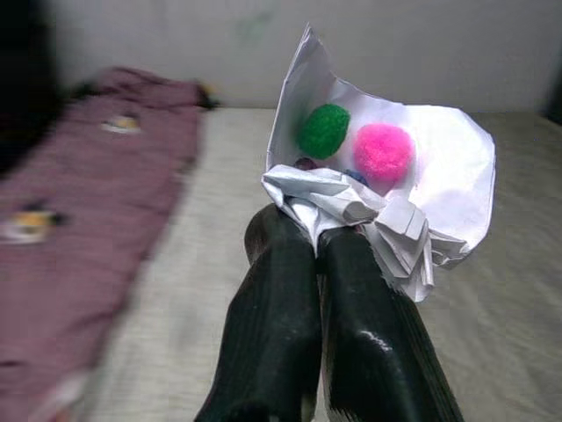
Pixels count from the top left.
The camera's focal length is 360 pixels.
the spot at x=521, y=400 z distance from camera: 472 mm
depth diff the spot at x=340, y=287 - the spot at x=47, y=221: -645 mm
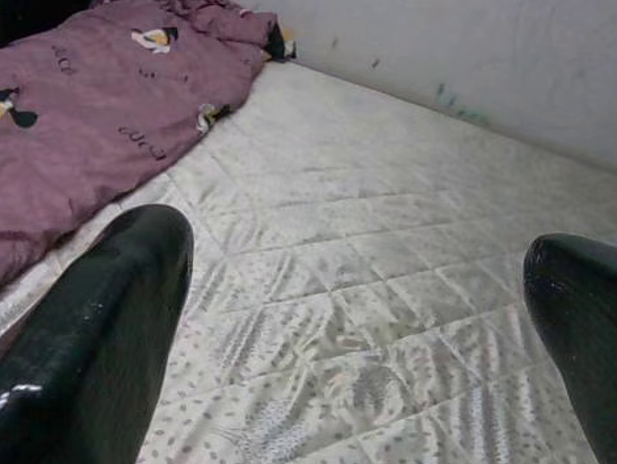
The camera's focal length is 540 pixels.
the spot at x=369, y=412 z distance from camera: 554 mm
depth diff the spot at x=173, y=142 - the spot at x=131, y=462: 786 mm
